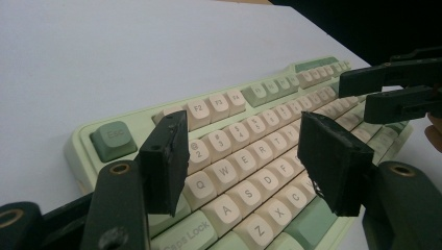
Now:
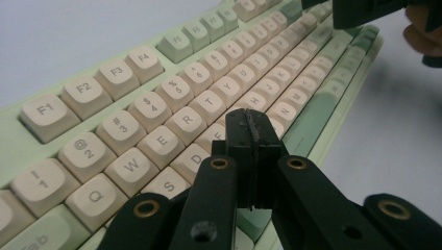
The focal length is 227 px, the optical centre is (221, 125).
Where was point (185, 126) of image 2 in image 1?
[260, 154]
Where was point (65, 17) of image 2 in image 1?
[168, 55]
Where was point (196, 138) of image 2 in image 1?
[266, 164]
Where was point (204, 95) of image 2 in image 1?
[274, 135]
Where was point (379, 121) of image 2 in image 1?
hidden
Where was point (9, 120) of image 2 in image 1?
[147, 118]
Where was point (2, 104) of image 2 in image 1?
[122, 106]
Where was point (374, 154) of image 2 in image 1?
hidden
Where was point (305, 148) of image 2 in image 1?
hidden
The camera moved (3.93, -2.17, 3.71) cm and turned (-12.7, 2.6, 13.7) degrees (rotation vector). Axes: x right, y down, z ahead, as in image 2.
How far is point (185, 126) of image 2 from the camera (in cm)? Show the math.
Same point in image 1: (260, 154)
Lens distortion: small
Without the rotation = (260, 154) rotated by (12.7, -2.6, -13.7) degrees = (249, 95)
Shift in x = 249 − 185 = 64 px
Pixels from centre = 249 − 221 = 28 px
Depth = (focal length × move right − pixels from centre × move ahead) / shift = (227 × 3.93 − 28 × 3.71) / 64 = (892.11 − 103.88) / 64 = 788.23 / 64 = 12.3 cm
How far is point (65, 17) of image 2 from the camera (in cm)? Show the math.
Same point in image 1: (168, 55)
Lens distortion: small
Without the rotation = (168, 55) rotated by (12.7, -2.6, -13.7) degrees = (128, 12)
Shift in x = 128 − 65 = 63 px
Pixels from centre = 128 − 221 = -93 px
Depth = (focal length × move right − pixels from centre × move ahead) / shift = (227 × 3.93 − (-93) × 3.71) / 63 = (892.11 − (-345.03)) / 63 = 1237.14 / 63 = 19.6 cm
